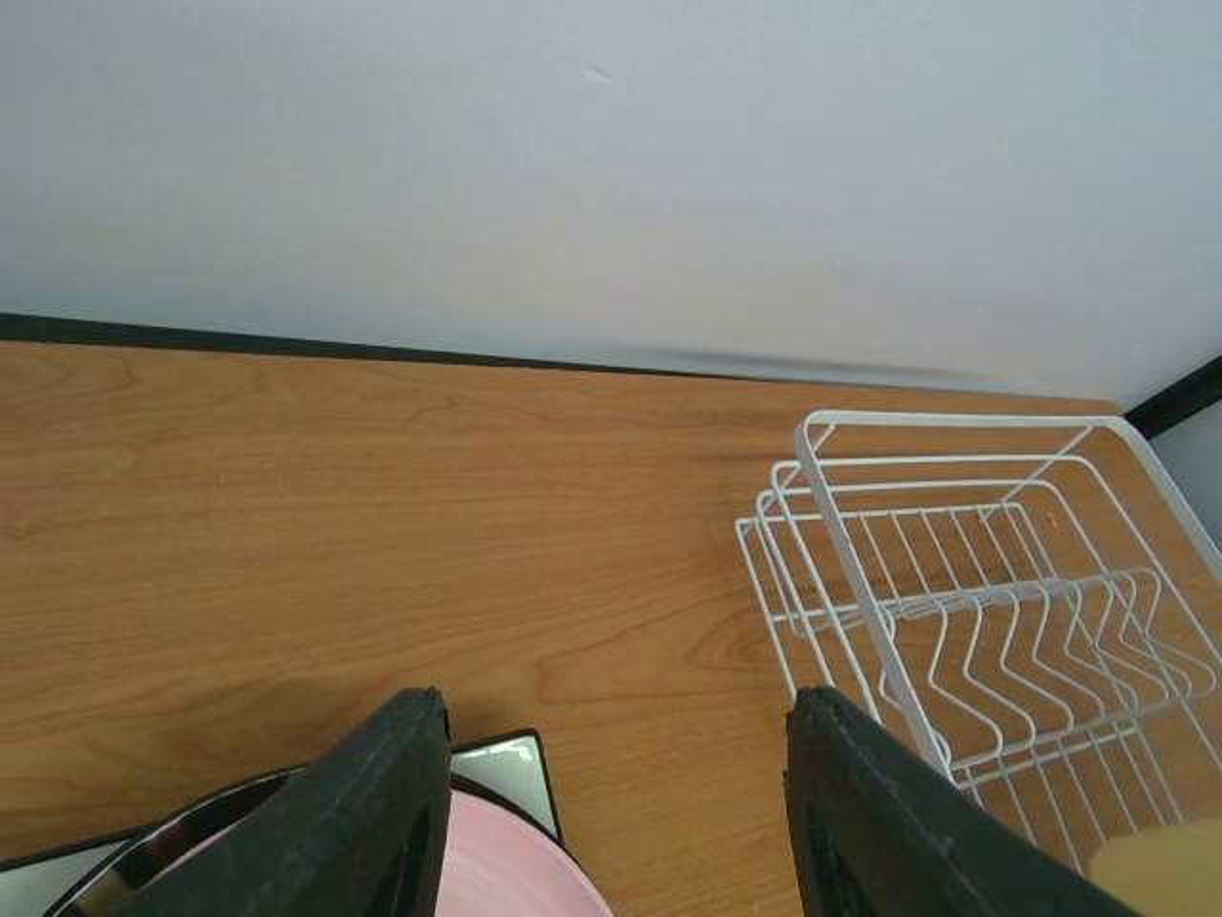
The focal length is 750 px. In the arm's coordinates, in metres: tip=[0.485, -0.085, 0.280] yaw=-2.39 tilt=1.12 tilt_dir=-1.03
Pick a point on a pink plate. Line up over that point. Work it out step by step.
Pink plate: pixel (503, 868)
Where the gripper would land: below the picture
Error right in the picture ≈ 0.046 m
Error up in the picture ≈ 0.014 m
Picture right, in the arm's axes = (cos(yaw), sin(yaw)) = (cos(-2.39), sin(-2.39)) = (-0.731, -0.683)
Picture up, in the arm's axes = (-sin(yaw), cos(yaw)) = (0.683, -0.731)
Move = error right * picture right + error up * picture up = 0.046 * (-0.731, -0.683) + 0.014 * (0.683, -0.731) = (-0.024, -0.042) m
Target = tip + move = (0.485, -0.085) + (-0.024, -0.042) = (0.461, -0.127) m
Distance to move = sqrt((-0.024)^2 + (-0.042)^2) = 0.048 m
Lined up to begin with (within 0.02 m)? 0.048 >= 0.02, so no
